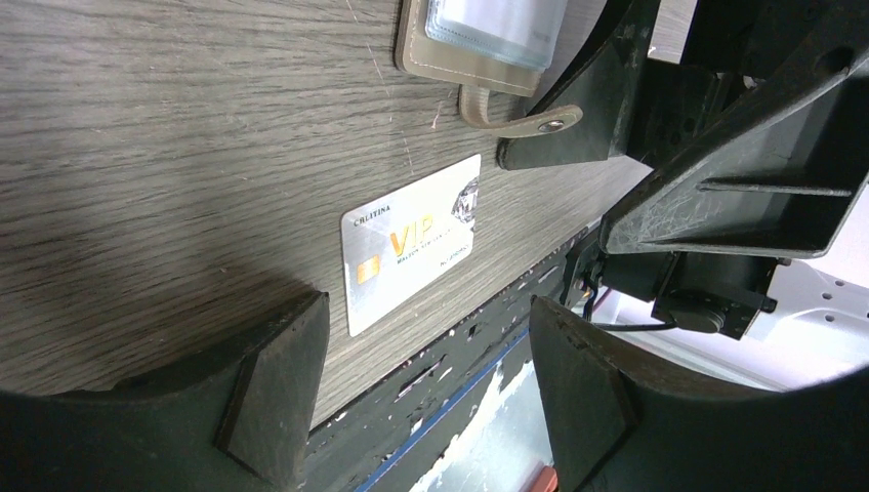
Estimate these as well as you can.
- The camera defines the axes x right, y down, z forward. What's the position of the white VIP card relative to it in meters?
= [-0.010, -0.007, 0.178]
